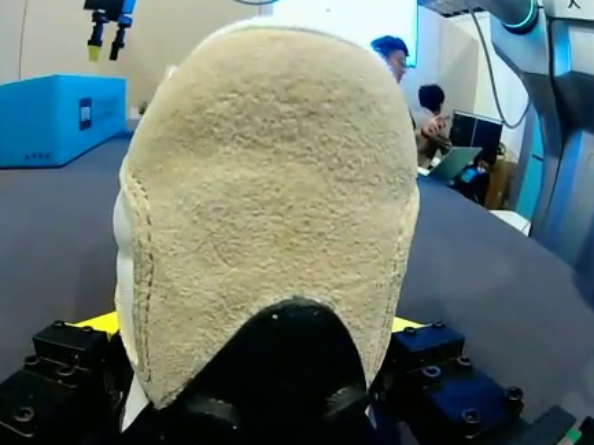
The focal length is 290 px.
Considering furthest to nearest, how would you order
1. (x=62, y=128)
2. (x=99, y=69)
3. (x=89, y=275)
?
1. (x=99, y=69)
2. (x=62, y=128)
3. (x=89, y=275)

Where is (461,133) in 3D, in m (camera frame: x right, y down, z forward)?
(1.537, -0.756, 2.262)

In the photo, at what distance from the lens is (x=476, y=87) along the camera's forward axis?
2439 mm

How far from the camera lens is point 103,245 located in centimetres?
17.8

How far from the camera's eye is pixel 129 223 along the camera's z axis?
49mm

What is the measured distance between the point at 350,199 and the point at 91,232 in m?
0.22

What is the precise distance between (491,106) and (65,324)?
11.004 feet

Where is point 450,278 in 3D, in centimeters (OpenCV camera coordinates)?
(12.4, 4.5, 20.7)

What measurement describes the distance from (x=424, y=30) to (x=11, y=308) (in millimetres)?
2816

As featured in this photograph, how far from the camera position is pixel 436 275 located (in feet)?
0.68

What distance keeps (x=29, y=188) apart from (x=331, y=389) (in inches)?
14.84

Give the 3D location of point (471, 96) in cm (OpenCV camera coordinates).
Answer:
(189.3, -123.9, 244.7)

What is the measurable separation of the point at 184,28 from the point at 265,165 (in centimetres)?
258.4

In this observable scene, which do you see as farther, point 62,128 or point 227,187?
point 62,128

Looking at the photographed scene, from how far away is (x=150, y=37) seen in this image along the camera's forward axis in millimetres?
1876

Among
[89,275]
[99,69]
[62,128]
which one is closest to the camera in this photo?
[89,275]

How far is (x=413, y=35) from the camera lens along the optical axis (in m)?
1.46

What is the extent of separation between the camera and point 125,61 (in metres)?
1.93

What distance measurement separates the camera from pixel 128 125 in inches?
27.20

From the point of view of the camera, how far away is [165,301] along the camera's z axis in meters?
0.05

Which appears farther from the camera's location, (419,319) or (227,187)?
(419,319)

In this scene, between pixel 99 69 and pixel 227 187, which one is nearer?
pixel 227 187

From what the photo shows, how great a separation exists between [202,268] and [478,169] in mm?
2657
